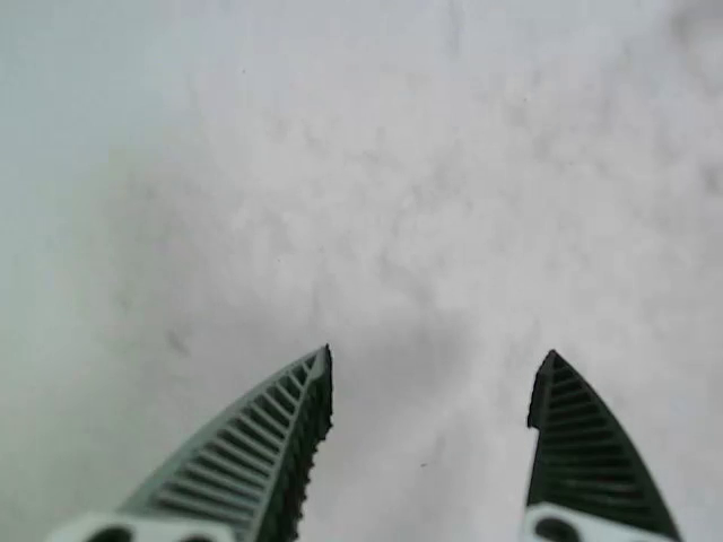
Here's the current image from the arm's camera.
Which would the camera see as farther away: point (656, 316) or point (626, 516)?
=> Point (656, 316)
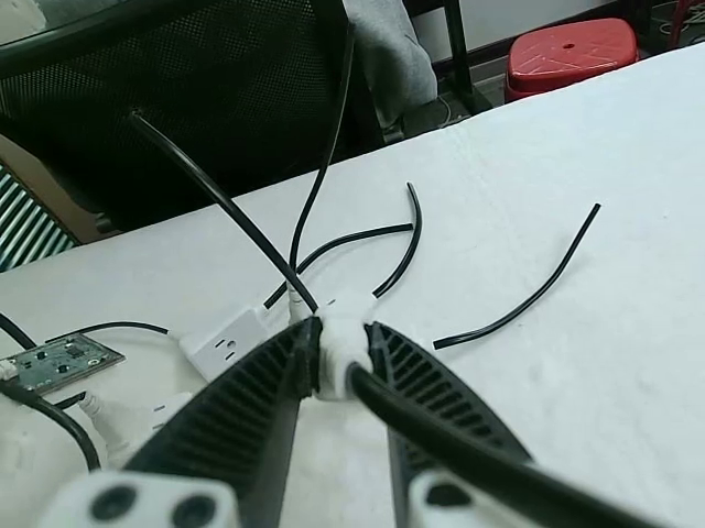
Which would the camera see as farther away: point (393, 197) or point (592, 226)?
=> Point (393, 197)
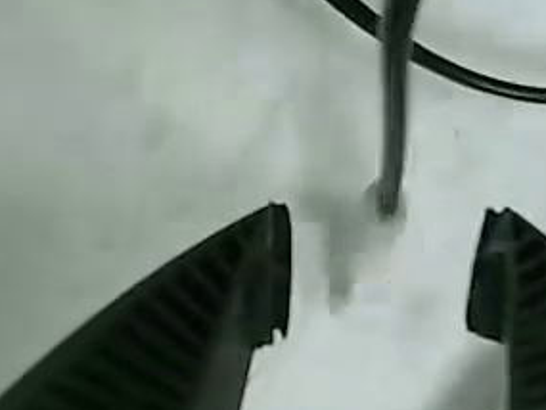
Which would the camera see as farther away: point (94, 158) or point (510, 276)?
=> Point (94, 158)
